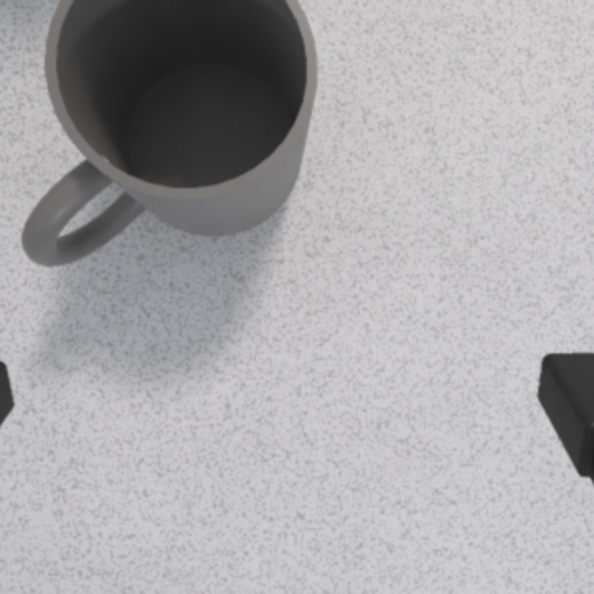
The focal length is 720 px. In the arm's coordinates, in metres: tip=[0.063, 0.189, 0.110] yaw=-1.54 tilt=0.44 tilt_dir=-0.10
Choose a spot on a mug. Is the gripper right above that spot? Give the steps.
Mug: pixel (174, 116)
Going straight down, the gripper lands at: (275, 340)
Offset right in the picture ≈ -0.039 m
Offset up in the picture ≈ 0.091 m
Picture right, in the arm's axes = (cos(yaw), sin(yaw)) = (cos(-1.54), sin(-1.54)) = (0.031, -1.000)
Picture up, in the arm's axes = (-sin(yaw), cos(yaw)) = (1.000, 0.031)
Move = offset right × picture right + offset up × picture up = -0.039 × (0.031, -1.000) + 0.091 × (1.000, 0.031) = (0.090, 0.042) m
New position = tip + move = (0.063, 0.189) + (0.090, 0.042) = (0.153, 0.231) m
Distance to move = √(0.090² + 0.042²) = 0.099 m
Lined up (within 0.02 m)? 0.099 ≥ 0.02, so no
